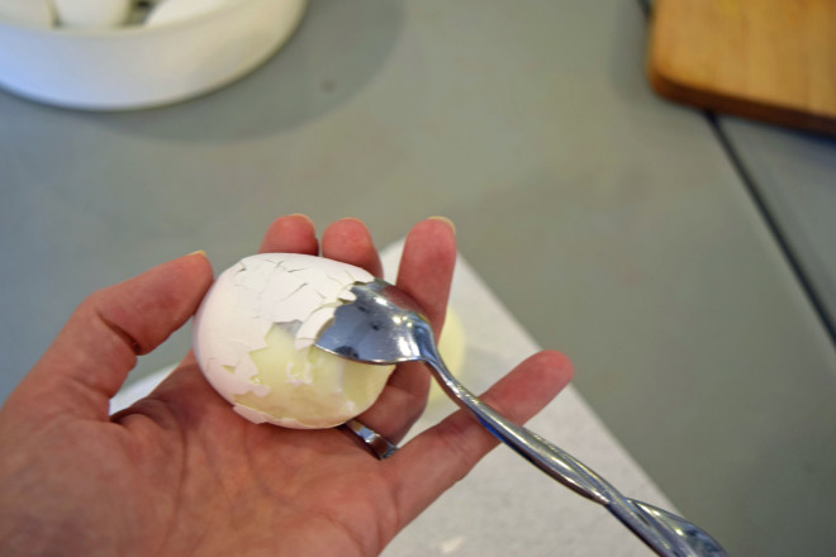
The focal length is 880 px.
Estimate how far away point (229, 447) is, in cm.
23.2
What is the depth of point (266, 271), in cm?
22.7
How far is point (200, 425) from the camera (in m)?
0.233
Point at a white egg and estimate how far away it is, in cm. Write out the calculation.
Location: (281, 342)
Opposite edges: (228, 269), (340, 423)
Size in pixels = √((340 - 228)² + (423 - 269)²) = 190 px
Real size ≈ 4.8 cm
Depth = focal length × real size / size in pixels = 880 × 4.8 / 190 = 22.2 cm
